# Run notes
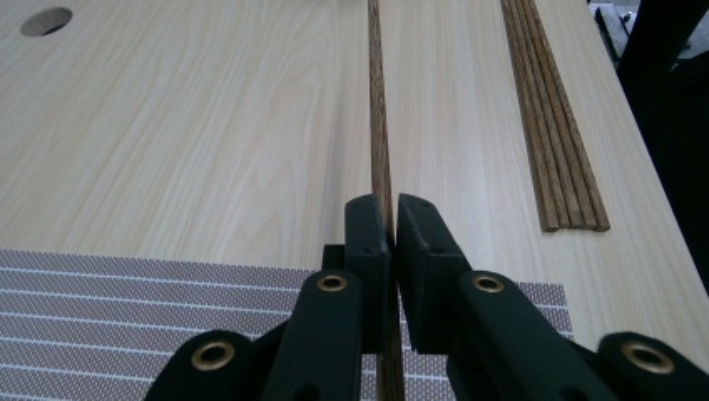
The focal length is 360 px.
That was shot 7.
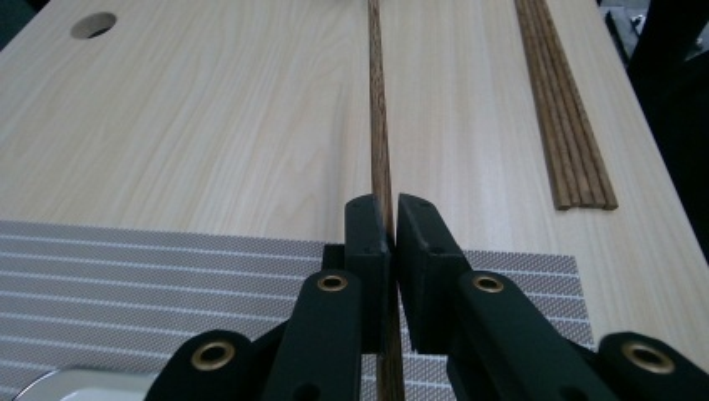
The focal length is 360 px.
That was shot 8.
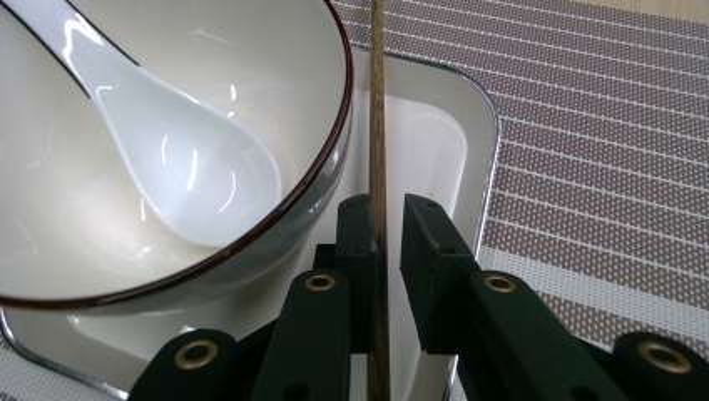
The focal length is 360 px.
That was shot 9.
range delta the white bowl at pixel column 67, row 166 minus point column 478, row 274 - 5.0 cm
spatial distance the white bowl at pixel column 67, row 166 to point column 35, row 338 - 5.7 cm
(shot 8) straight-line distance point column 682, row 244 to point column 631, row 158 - 6.5 cm
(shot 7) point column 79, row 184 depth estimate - 25.2 cm
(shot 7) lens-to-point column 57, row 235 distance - 23.1 cm
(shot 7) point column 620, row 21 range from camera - 121.6 cm
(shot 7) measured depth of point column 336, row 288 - 7.1 cm
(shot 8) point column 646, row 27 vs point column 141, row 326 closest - point column 141, row 326
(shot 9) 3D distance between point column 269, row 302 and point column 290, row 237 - 6.2 cm
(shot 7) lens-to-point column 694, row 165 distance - 27.1 cm
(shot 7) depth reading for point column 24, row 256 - 22.5 cm
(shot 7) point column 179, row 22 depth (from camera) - 34.6 cm
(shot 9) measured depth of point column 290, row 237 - 8.2 cm
